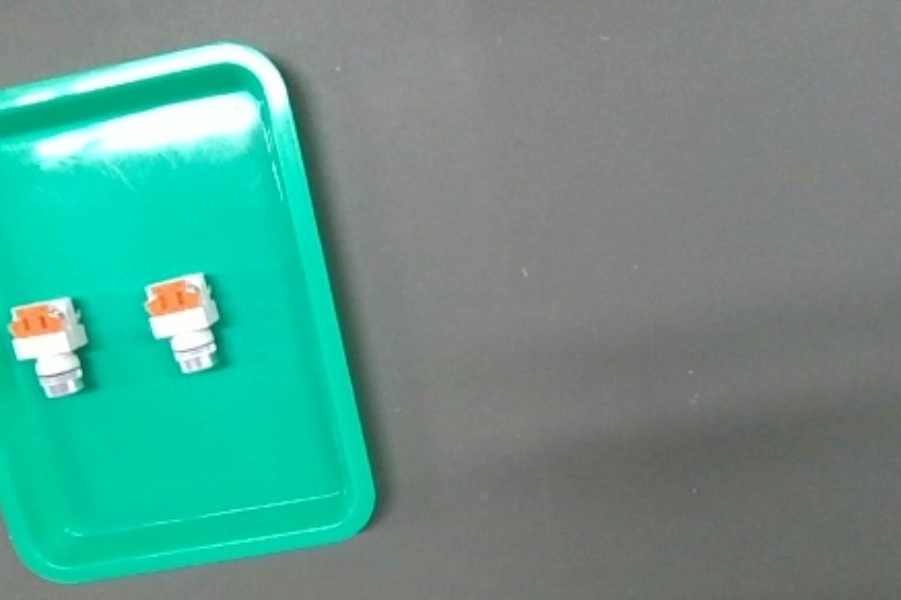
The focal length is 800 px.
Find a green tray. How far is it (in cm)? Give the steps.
Pixel: (89, 186)
Edges: (75, 76), (182, 565)
Apparent size = sqrt((182 - 75)^2 + (565 - 76)^2) = 501 px
Real size ≈ 33.2 cm
Distance from the camera = focal length * real size / apparent size = 800 * 33.2 / 501 = 53.0 cm
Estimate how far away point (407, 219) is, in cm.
52.5
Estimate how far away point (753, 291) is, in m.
0.53
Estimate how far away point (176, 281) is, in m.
0.52
